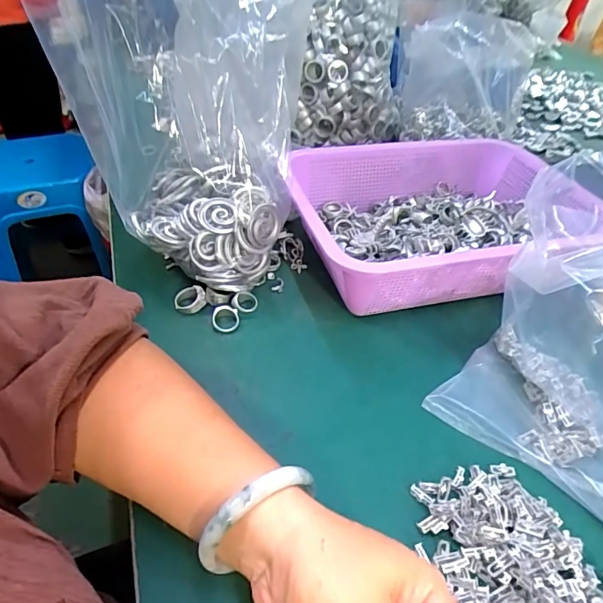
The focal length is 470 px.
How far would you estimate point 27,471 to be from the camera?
0.821 feet

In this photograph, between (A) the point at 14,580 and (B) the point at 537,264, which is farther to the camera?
(B) the point at 537,264

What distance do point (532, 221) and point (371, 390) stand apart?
17.6 cm

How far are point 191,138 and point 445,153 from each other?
29.2cm

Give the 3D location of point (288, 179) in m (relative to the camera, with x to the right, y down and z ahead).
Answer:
(-0.012, -0.114, 0.436)

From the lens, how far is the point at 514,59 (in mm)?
593

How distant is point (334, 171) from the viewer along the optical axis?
531mm

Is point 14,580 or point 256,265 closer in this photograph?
point 14,580

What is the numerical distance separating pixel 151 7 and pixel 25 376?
0.869ft

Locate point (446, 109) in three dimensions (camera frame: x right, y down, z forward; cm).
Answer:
(18.6, -24.5, 60.1)

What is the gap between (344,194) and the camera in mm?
549

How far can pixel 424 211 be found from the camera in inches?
20.61

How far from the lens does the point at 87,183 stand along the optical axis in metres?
0.948

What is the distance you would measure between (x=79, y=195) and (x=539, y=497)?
1090mm

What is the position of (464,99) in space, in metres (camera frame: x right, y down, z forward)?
(0.228, -0.283, 0.656)

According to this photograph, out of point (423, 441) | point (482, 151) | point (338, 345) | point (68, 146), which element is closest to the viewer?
point (423, 441)

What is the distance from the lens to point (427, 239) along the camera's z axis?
46.1 centimetres

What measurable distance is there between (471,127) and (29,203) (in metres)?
0.940

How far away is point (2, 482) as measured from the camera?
0.764 feet

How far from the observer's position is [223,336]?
0.407 metres

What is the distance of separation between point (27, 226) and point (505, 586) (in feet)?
4.852

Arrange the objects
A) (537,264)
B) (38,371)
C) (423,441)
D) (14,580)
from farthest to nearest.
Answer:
(423,441) → (537,264) → (38,371) → (14,580)

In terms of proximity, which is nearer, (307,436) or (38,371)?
(38,371)
